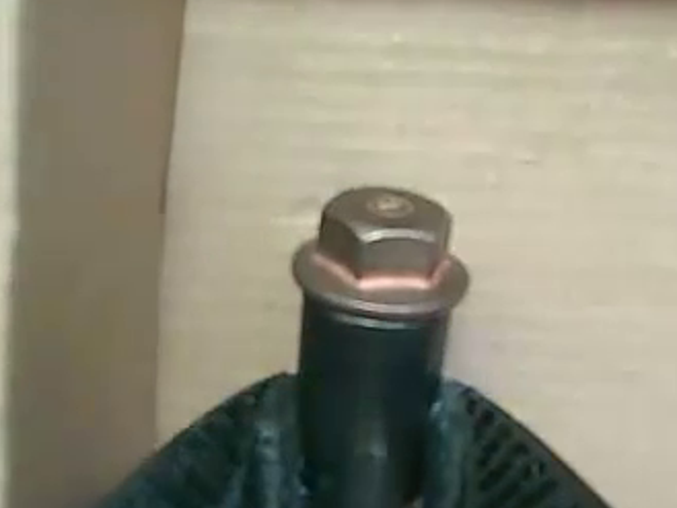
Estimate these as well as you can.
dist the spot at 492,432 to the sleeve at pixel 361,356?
around 2.0 centimetres
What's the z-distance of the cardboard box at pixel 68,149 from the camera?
around 9.9 centimetres
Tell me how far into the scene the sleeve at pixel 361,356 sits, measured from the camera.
around 10.9 centimetres
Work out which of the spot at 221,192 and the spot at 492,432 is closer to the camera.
the spot at 492,432
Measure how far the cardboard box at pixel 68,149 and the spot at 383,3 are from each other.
around 5.5 centimetres
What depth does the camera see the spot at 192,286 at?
around 13.8 centimetres
